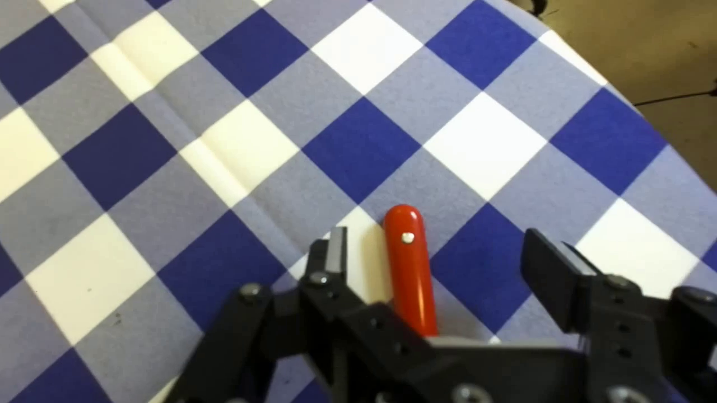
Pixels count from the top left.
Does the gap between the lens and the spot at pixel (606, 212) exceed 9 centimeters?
yes
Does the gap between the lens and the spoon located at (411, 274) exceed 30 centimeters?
no
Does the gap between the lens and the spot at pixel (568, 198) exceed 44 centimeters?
no
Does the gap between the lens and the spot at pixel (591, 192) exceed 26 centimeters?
no
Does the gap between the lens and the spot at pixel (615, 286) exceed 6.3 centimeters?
yes
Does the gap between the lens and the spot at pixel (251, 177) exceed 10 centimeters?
yes
